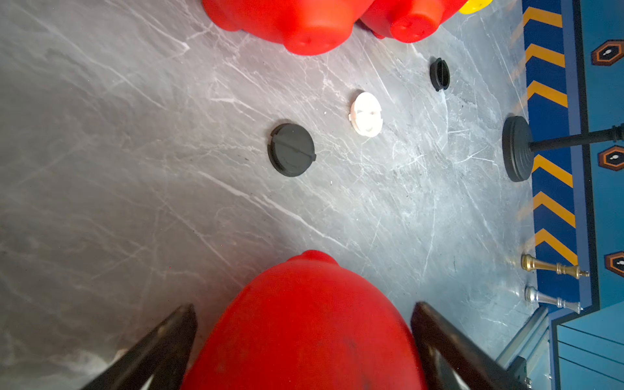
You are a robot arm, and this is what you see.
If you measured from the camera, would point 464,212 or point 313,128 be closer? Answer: Point 313,128 is in front.
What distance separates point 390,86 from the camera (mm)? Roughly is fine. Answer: Estimated at 221 millimeters.
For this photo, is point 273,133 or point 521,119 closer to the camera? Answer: Going with point 273,133.
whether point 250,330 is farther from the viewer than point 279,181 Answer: no
